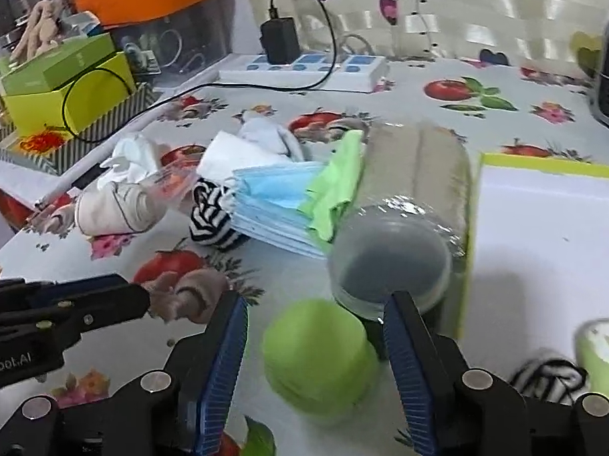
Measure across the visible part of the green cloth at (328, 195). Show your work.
Real size ≈ 8.6 cm
Opposite edges: (310, 231), (361, 131)
Size in pixels = sqrt((361 - 310)^2 + (231 - 131)^2) = 112 px
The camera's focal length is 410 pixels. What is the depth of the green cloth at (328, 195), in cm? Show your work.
Depth = focal length * real size / size in pixels = 410 * 8.6 / 112 = 31.5 cm
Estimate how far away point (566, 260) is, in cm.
26.4
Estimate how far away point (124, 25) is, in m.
0.63
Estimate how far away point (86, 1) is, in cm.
62.2
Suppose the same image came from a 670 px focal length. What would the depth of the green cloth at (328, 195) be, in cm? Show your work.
Depth = focal length * real size / size in pixels = 670 * 8.6 / 112 = 51.4 cm
